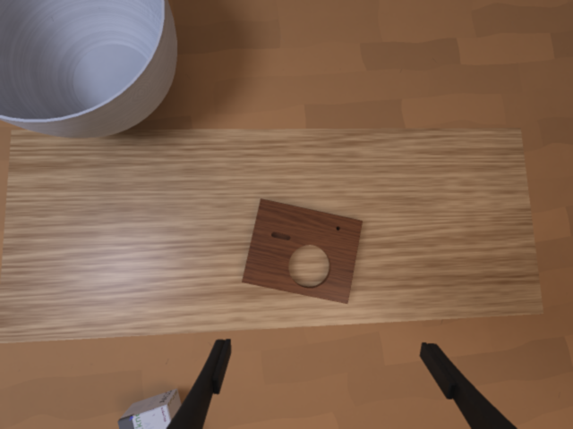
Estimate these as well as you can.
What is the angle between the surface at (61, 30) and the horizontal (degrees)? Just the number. 46
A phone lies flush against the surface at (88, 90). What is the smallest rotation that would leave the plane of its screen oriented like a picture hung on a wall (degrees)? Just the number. 90
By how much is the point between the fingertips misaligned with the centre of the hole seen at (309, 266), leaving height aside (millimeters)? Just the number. 26
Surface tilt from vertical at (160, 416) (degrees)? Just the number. 90
